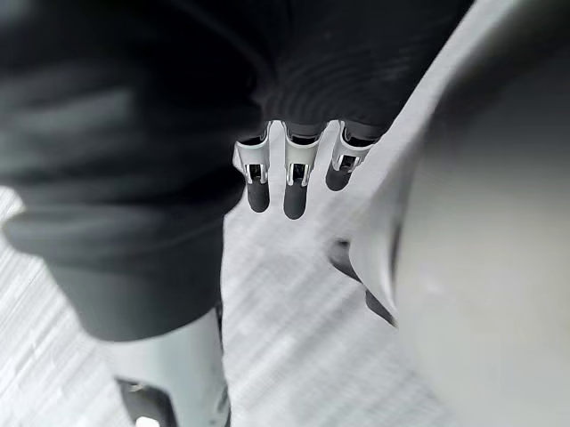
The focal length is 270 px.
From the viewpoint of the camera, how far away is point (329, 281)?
1.824ft

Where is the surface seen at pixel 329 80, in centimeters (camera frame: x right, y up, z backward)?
(1.2, 3.4, -6.3)

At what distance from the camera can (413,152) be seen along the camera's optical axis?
119 mm

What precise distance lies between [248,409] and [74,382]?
634mm

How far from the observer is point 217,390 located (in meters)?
0.07

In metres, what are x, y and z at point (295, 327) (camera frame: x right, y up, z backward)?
(0.037, -0.216, -0.566)

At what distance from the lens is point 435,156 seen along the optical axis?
99mm

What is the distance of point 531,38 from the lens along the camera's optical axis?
89 mm

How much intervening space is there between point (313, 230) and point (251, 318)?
9.55 inches

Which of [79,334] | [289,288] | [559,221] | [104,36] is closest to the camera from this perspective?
[104,36]

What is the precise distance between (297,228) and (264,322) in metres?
0.22

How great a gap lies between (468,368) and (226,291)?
0.61m

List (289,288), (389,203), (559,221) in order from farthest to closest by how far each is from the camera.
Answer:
(289,288), (389,203), (559,221)

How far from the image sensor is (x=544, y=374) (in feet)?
0.25

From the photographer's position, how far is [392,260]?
0.13m

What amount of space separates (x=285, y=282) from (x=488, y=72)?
1.761 feet

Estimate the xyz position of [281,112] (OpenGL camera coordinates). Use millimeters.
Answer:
(1, 30, -72)

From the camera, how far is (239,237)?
0.67 meters

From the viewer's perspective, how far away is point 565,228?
0.08 m

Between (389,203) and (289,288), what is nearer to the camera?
(389,203)

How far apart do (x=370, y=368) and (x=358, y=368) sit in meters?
0.02

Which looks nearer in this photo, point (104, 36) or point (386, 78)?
point (104, 36)

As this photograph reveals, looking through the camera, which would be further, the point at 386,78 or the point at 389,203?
the point at 389,203
